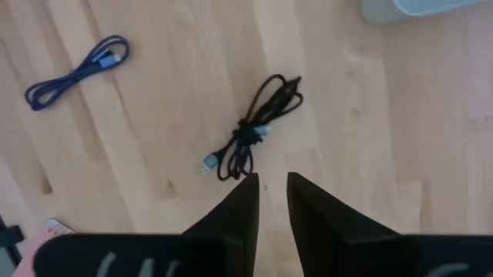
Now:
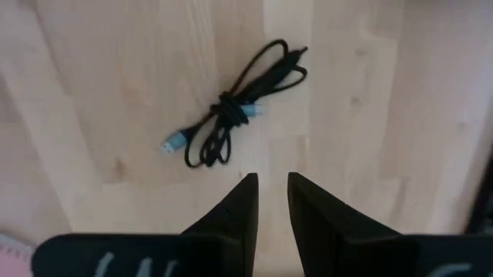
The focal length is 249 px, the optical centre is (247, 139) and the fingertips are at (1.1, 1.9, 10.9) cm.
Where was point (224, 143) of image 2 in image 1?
[247, 159]
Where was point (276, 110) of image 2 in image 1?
[288, 129]
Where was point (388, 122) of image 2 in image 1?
[392, 127]
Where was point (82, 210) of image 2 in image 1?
[145, 221]
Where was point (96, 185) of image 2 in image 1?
[155, 201]
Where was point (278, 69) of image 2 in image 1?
[280, 97]
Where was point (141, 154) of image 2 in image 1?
[185, 174]
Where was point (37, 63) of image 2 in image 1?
[115, 116]
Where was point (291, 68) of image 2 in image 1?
[292, 94]
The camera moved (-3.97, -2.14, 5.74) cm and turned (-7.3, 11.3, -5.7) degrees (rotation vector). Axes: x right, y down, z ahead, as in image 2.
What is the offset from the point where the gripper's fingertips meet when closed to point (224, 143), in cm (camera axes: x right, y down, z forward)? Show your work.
Match in image 1: (247, 159)
Lens distortion: small
Corrected for the turn = (247, 159) rotated by (7.3, -11.3, 5.7) degrees = (197, 125)
Parallax in x = 197 - 224 = -27 px
Pixels from centre = 197 - 247 = -50 px
Depth = (focal length * move right - pixels from centre * move ahead) / parallax = (249 * (-3.97) - (-50) * 5.74) / (-27) = (-988.53 - (-287)) / (-27) = -701.53 / (-27) = 26.0 cm
Right of the camera = (x - centre x) * depth / focal length = (224 - 247) * 26.0 / 249 = -2.4 cm
Down from the camera = (y - centre y) * depth / focal length = (143 - 139) * 26.0 / 249 = 0.4 cm
Offset = (right, down, depth) - fingertips = (-2.4, 0.4, 26.0) - (1.1, 1.9, 10.9) = (-3.5, -1.5, 15.1) cm
Between the fingers? no
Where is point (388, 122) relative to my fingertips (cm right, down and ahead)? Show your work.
Match in image 1: (392, 127)
Lens distortion: small
Corrected for the turn = (392, 127) rotated by (7.3, -11.3, 5.7) degrees = (335, 108)
Parallax in x = 335 - 388 = -53 px
Pixels from centre = 335 - 247 = 88 px
Depth = (focal length * move right - pixels from centre * move ahead) / parallax = (249 * (-3.97) - 88 * 5.74) / (-53) = (-988.53 - 505.12) / (-53) = -1493.65 / (-53) = 28.2 cm
Right of the camera: about 16.2 cm
Down from the camera: about -1.9 cm
Offset = (right, down, depth) - fingertips = (16.2, -1.9, 28.2) - (1.1, 1.9, 10.9) = (15.1, -3.8, 17.3) cm
Between the fingers? no
